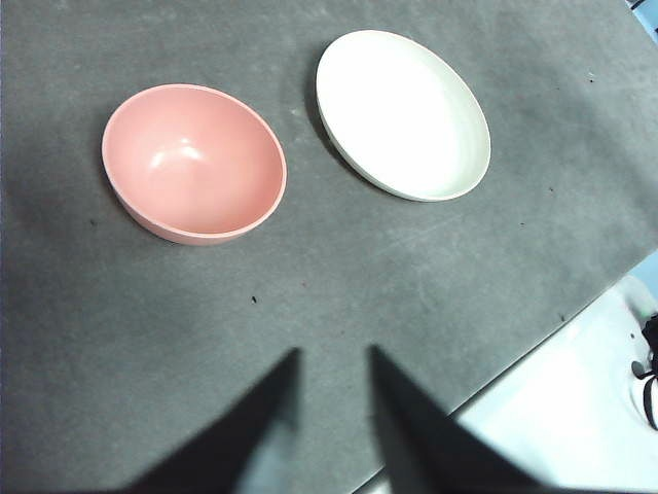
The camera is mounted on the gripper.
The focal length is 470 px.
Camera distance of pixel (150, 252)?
33.5 cm
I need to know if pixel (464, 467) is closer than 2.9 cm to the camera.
no
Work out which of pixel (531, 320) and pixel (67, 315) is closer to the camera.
pixel (67, 315)
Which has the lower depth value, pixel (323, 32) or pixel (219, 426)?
pixel (219, 426)
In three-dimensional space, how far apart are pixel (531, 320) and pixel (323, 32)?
36.9 cm
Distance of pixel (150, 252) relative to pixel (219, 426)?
27.7 cm
